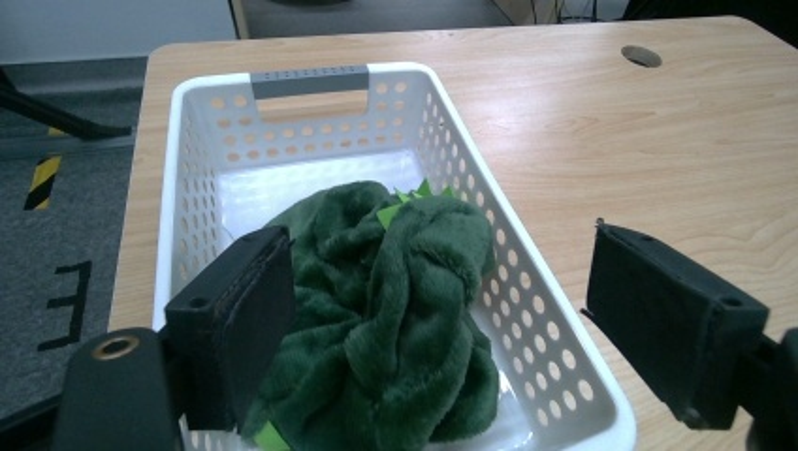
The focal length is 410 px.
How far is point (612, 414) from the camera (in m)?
0.159
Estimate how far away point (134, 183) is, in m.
0.300
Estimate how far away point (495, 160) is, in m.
0.351
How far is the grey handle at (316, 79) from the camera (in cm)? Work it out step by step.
Real span ≈ 7.7 cm
Edge pixels: (254, 86), (368, 75)
Span in pixels = √((368 − 254)² + (86 − 75)²) = 115 px
Distance from the camera = focal length × real span ÷ span in pixels = 410 × 7.7 ÷ 115 = 27.5 cm
